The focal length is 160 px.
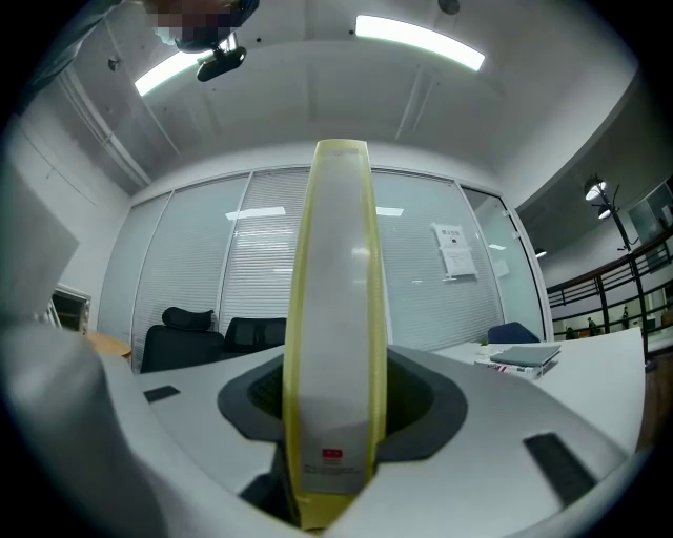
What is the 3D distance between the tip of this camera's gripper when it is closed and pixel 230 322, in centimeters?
72.0

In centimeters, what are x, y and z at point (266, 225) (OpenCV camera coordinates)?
(-54.6, -31.5, 110.6)

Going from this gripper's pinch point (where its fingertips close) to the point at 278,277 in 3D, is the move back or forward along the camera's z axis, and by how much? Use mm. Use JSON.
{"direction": "forward", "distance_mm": 866}

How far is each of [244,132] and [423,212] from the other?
243.5 centimetres

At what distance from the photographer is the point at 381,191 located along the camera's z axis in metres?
1.278

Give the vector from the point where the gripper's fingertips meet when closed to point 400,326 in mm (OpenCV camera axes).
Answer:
(377, 308, 797)

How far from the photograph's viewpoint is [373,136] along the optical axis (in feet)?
5.293

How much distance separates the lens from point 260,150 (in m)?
1.426

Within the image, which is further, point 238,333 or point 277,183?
point 277,183

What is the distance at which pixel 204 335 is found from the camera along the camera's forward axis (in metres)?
0.661

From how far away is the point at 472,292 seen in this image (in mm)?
1011

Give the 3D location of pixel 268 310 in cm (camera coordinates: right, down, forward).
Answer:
(-43.1, 26.2, 89.9)

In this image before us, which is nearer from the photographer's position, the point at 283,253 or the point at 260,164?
the point at 283,253

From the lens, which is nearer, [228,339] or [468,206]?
[228,339]

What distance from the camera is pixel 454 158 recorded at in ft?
5.391

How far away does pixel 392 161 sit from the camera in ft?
4.762

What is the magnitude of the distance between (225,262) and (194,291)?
327mm

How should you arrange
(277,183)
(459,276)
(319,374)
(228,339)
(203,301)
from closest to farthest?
1. (319,374)
2. (228,339)
3. (203,301)
4. (459,276)
5. (277,183)

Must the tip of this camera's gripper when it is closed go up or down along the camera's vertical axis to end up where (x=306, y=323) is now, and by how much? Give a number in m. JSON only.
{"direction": "up", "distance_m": 0.023}

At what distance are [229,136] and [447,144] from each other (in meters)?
3.138

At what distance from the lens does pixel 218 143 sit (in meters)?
1.500

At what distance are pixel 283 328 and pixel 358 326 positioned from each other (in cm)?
78.2

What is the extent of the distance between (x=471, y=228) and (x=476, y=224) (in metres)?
0.120

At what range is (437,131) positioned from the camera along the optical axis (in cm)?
164.7

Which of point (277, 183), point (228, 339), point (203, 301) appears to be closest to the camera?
point (228, 339)

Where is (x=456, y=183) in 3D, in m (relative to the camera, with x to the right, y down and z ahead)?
(1.320, -0.948, 1.423)

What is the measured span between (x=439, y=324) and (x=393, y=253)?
1.870 ft
